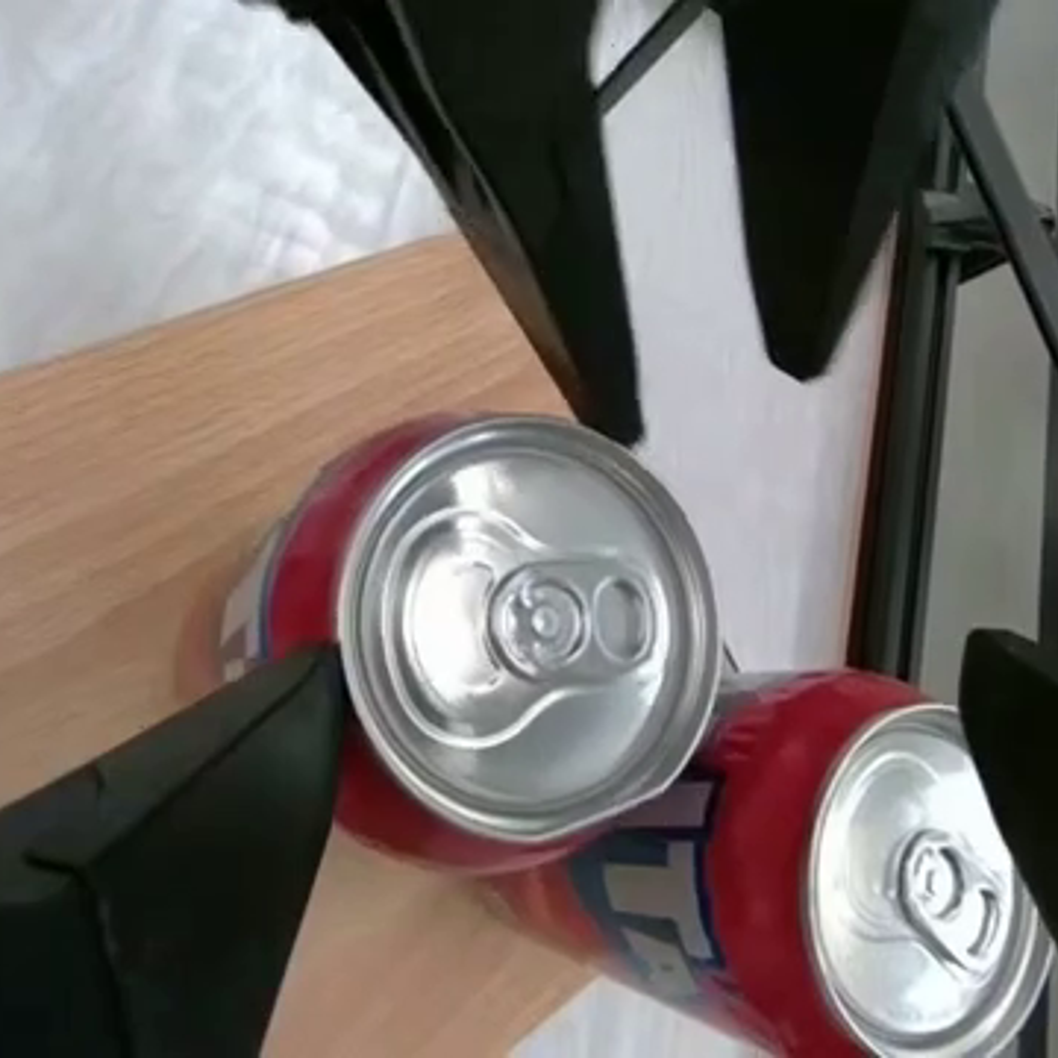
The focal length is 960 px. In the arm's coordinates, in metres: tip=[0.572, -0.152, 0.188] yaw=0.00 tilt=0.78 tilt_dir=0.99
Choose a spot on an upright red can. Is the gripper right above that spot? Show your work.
Upright red can: pixel (521, 636)
Spot straight below the gripper: (567, 703)
Gap right in the image ≈ -0.007 m
Gap up in the image ≈ 0.008 m
Image right, in the arm's axes = (cos(yaw), sin(yaw)) = (cos(0.00), sin(0.00)) = (1.000, 0.000)
Image up, in the arm's axes = (-sin(yaw), cos(yaw)) = (0.000, 1.000)
Move = gap right × image right + gap up × image up = -0.007 × (1.000, 0.000) + 0.008 × (0.000, 1.000) = (-0.007, 0.008) m
Target = tip + move = (0.572, -0.152) + (-0.007, 0.008) = (0.565, -0.144) m
Length of the move = √((-0.007)² + 0.008²) = 0.011 m
Lined up (within 0.02 m)? 0.011 < 0.02, so yes
